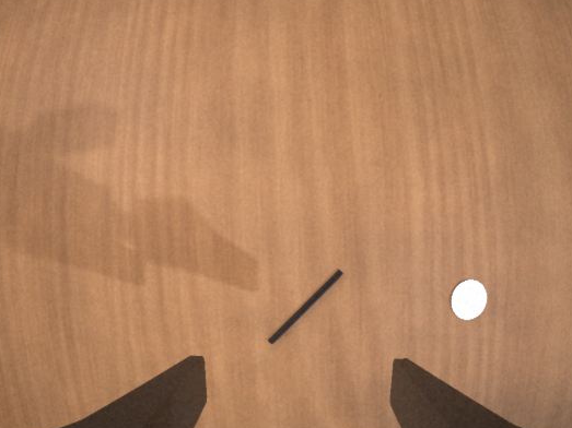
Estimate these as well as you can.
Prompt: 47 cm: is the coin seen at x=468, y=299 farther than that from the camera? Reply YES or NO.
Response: NO.

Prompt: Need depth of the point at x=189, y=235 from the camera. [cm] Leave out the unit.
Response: 21.6

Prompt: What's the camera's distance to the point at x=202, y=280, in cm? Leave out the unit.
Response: 21.4

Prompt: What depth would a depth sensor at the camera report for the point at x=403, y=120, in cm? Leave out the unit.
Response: 21.5

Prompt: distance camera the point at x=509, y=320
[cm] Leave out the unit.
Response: 20.3

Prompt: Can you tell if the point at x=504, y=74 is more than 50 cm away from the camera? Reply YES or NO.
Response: NO.

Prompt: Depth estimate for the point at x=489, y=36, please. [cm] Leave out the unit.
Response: 21.6

